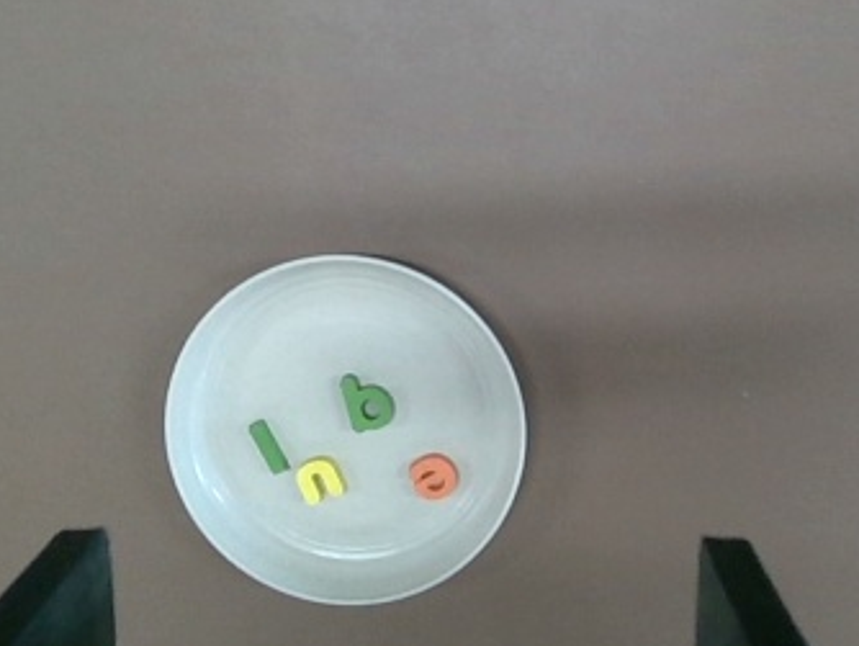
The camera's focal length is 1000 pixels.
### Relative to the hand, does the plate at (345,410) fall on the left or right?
left

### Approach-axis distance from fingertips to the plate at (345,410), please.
Still 38.9 centimetres.

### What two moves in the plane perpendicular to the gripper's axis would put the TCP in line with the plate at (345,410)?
It's 6.1 centimetres to the left and 10.8 centimetres down.

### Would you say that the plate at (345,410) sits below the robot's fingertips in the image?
No.

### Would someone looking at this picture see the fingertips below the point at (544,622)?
No.

